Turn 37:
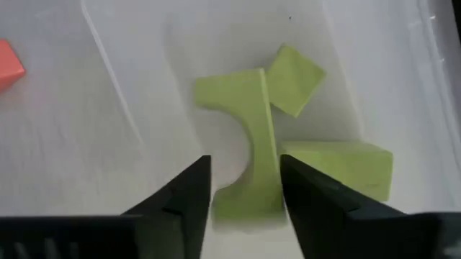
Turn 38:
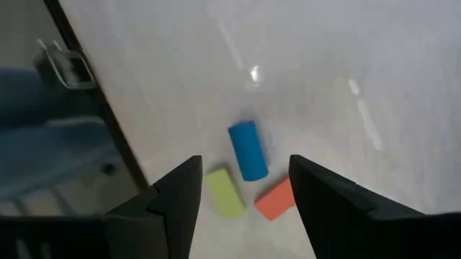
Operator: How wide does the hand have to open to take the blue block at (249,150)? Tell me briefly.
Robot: It measures about 29 mm.
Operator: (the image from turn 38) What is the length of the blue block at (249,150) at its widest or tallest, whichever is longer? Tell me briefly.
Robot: It comes to about 68 mm.
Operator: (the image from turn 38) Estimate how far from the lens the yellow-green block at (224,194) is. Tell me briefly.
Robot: The yellow-green block at (224,194) sits about 284 mm away.
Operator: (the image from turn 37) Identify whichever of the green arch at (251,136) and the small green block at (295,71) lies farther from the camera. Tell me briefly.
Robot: The small green block, I'd say.
